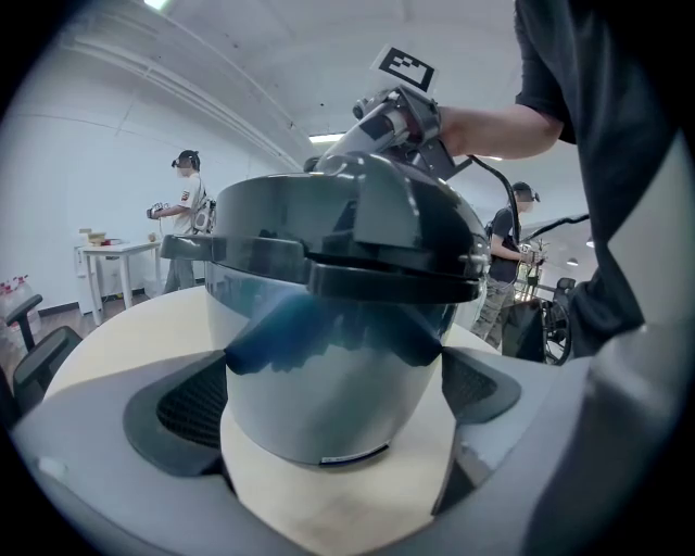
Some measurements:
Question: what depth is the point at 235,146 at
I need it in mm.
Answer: 2330 mm

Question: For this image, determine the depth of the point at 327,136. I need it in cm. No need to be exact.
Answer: 244 cm

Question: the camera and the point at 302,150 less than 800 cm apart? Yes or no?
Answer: yes

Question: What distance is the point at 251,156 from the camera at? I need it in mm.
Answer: 2785 mm

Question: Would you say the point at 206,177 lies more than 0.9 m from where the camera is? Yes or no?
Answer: yes

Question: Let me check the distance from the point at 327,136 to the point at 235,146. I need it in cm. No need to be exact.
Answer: 182 cm

